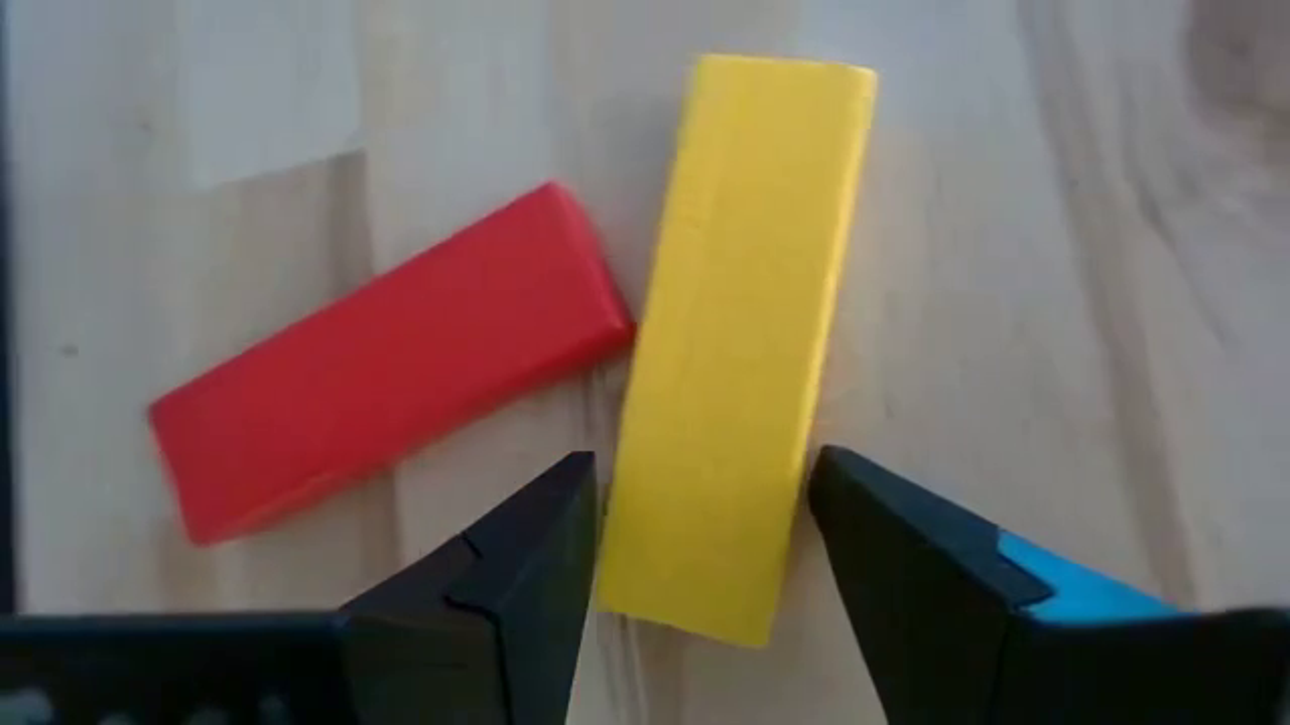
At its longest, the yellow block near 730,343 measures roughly 90 mm.
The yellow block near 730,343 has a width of 29 mm.
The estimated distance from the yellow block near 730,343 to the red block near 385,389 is 61 mm.
